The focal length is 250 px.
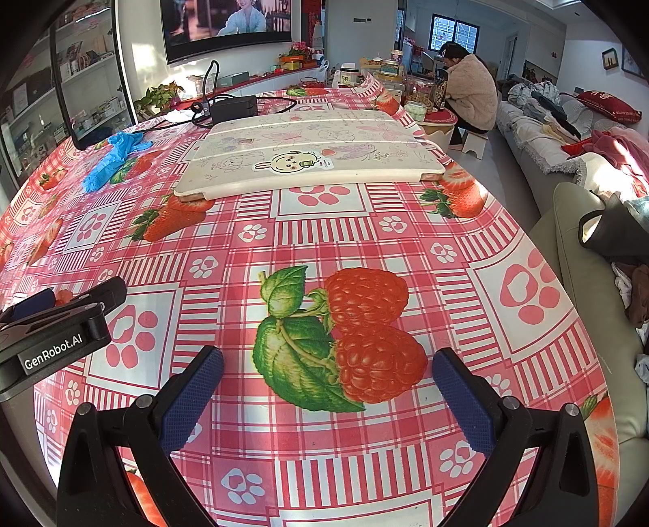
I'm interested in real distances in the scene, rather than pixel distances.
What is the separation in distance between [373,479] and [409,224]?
15.5cm

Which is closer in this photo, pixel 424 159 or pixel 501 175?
pixel 424 159

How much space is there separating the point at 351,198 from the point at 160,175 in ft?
0.69

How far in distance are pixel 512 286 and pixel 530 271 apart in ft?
0.05

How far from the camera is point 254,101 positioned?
281 mm

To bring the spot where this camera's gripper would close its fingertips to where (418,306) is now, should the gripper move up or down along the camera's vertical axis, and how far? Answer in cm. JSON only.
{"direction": "up", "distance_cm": 2.1}

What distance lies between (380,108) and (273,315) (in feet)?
1.22

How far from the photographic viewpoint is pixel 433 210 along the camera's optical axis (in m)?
0.18

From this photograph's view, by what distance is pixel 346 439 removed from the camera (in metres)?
0.09

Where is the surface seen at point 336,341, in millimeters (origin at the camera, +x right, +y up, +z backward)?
(4, -31, -117)

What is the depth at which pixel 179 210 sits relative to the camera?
17.7cm

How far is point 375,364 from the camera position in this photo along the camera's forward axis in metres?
0.11

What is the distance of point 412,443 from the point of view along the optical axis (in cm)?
8.7

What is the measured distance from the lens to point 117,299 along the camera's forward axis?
11.1 cm

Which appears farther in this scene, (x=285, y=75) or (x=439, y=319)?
(x=285, y=75)

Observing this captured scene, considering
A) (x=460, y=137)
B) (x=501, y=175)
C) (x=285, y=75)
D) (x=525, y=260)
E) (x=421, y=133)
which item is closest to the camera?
(x=525, y=260)

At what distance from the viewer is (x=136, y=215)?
0.18m

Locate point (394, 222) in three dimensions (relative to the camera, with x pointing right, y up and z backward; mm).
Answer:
(47, 38, -167)

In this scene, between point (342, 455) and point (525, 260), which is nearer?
point (342, 455)

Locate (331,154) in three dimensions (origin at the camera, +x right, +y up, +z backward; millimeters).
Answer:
(3, 110, -204)

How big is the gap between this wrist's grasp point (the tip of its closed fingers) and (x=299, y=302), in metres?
0.03

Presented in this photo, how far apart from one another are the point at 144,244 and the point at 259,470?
17.3cm

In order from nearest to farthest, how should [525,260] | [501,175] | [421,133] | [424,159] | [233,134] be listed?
1. [525,260]
2. [424,159]
3. [233,134]
4. [421,133]
5. [501,175]

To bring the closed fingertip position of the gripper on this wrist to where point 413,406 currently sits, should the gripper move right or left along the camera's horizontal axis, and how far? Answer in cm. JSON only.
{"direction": "right", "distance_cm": 3.8}

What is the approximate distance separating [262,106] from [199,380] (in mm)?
429

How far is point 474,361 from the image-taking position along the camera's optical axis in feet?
0.35

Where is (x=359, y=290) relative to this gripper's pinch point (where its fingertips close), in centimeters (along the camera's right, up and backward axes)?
(1.6, 2.9, -0.5)
